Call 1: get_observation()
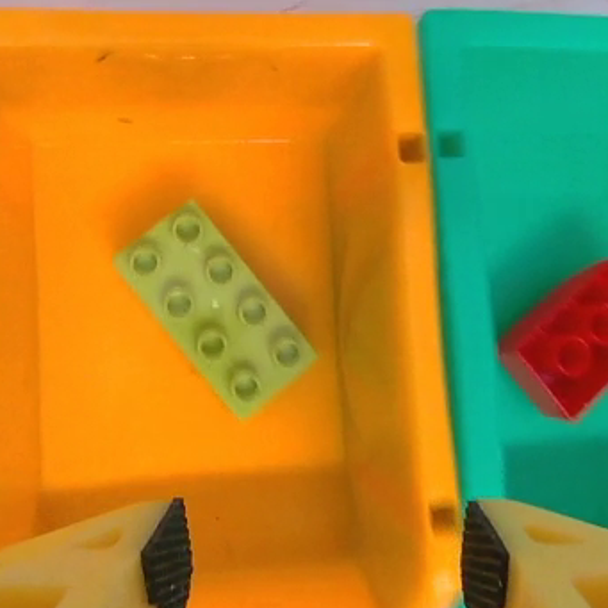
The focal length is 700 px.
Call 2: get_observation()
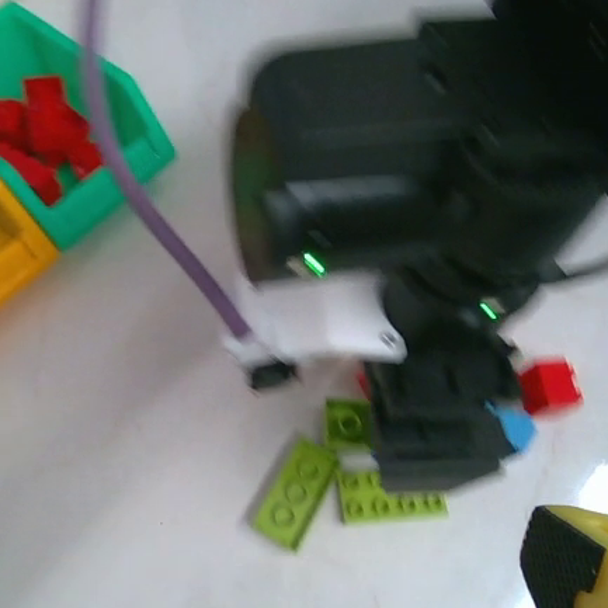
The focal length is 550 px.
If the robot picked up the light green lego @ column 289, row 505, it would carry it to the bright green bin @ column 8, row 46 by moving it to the left in the frame.
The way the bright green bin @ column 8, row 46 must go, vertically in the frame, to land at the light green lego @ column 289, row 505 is down.
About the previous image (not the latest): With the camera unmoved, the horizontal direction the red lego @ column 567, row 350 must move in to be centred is left.
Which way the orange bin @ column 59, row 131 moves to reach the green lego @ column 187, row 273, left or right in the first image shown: right.
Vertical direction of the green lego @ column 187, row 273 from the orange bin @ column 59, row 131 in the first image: down
